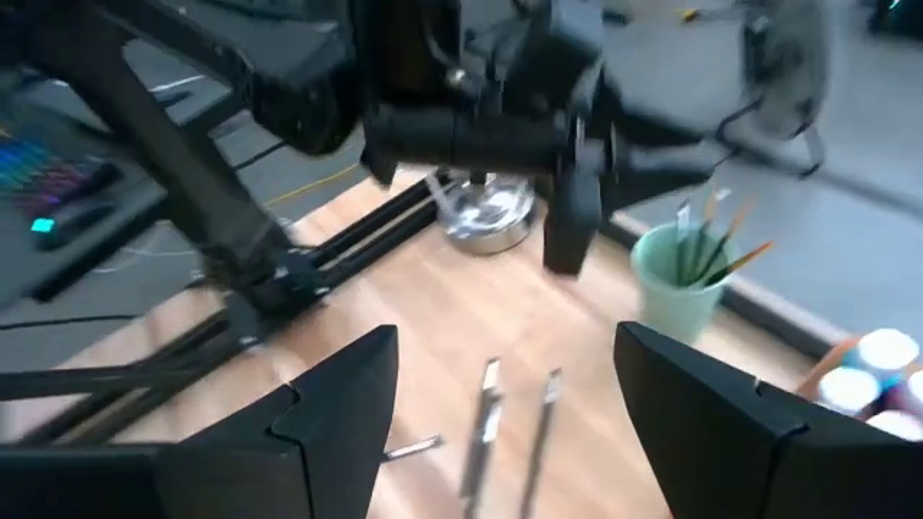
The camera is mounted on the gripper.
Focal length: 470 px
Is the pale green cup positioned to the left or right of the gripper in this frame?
In the photo, the pale green cup is found to the right of the gripper.
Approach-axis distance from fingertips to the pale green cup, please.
Along where the gripper points, the separation between its tips and the pale green cup is 271 millimeters.
